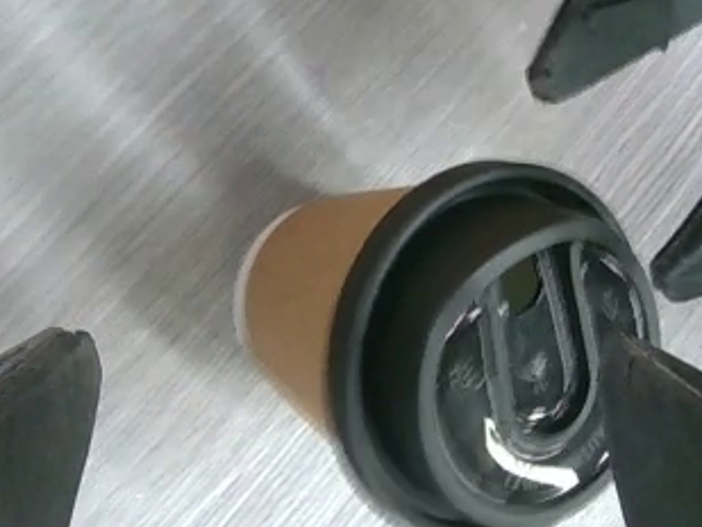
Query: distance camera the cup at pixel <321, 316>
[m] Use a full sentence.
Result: Along the camera's viewing axis, the cup at pixel <321, 316> is 0.198 meters out.
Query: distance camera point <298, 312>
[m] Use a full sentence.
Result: Along the camera's viewing axis, point <298, 312> is 0.215 meters out.
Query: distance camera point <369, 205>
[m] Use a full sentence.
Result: Along the camera's viewing axis, point <369, 205> is 0.221 meters out.
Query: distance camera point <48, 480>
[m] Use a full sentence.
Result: Along the camera's viewing axis, point <48, 480> is 0.129 meters out.
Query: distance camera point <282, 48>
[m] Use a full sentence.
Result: Along the camera's viewing axis, point <282, 48> is 0.267 meters out.
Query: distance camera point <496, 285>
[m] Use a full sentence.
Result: Along the camera's viewing axis, point <496, 285> is 0.182 meters out.
